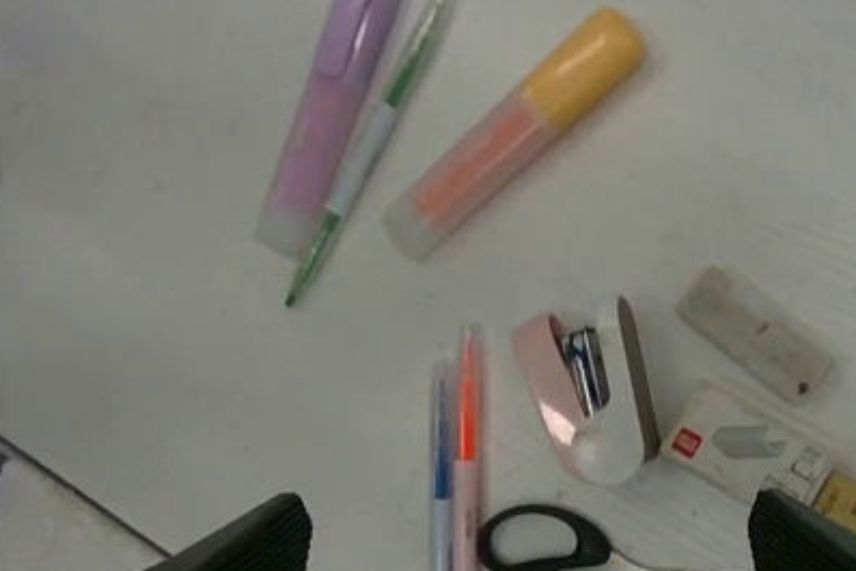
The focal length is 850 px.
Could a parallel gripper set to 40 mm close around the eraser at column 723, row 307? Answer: Yes
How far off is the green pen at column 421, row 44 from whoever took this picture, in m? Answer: 0.334 m
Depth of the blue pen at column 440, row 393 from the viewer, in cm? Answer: 33.5 cm
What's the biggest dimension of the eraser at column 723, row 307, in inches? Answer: 2.1 in
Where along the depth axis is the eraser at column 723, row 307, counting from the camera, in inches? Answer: 11.5 in
